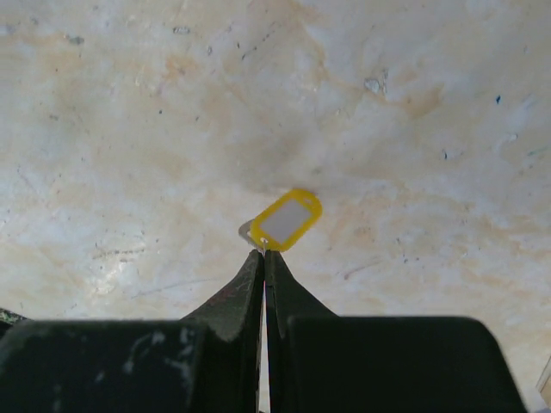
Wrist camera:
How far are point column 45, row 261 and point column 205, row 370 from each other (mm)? 218 mm
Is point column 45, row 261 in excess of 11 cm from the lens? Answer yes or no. yes
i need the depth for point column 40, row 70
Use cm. 14.0 cm
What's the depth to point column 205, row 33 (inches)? 5.4 in
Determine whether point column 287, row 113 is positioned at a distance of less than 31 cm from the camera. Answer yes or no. yes
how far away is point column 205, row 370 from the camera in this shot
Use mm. 31 mm
